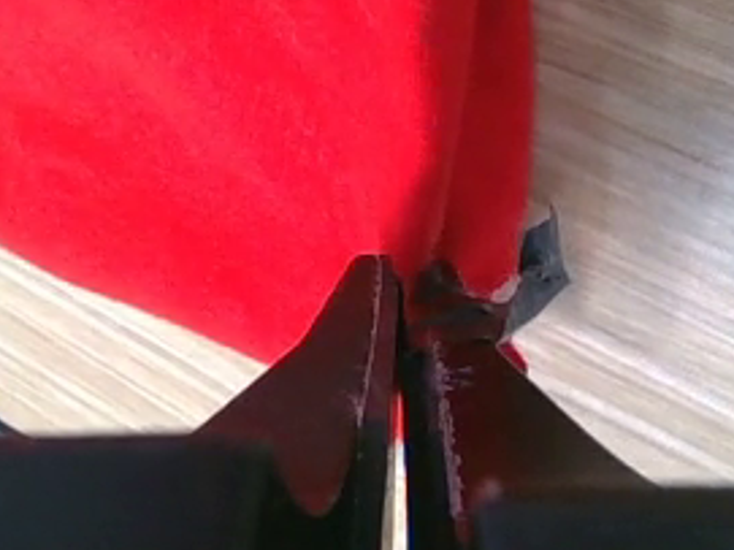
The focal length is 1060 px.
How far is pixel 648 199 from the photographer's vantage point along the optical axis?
0.15 metres

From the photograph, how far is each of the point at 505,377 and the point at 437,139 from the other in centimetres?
5.0

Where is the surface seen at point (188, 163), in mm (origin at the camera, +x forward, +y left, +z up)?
(182, 30, 19)

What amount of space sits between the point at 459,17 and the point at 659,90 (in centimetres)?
2.9

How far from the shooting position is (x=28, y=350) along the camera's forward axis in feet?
1.14

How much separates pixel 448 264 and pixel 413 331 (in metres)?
0.03

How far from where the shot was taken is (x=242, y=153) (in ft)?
0.57

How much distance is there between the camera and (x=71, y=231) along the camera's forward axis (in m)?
0.21

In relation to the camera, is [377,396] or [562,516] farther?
[377,396]

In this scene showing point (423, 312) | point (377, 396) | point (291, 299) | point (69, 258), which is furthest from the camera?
point (69, 258)

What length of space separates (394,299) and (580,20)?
0.05 meters

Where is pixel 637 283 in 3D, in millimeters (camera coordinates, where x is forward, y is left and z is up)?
(165, -42, -1)

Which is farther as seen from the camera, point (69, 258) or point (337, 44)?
point (69, 258)

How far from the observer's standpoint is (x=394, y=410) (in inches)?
3.92

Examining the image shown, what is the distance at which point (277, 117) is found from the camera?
16.5 cm

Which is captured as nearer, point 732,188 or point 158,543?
point 158,543

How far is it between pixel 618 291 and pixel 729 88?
0.153ft

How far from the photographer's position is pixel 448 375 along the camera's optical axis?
10.0 cm

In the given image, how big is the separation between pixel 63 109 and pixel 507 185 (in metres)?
0.09

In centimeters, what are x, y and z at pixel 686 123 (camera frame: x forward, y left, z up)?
(13.8, -4.3, 2.0)

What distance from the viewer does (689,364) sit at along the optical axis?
17.1cm

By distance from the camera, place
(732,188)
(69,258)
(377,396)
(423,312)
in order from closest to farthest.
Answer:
(377,396)
(423,312)
(732,188)
(69,258)

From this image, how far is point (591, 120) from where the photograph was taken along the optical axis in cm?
14.7
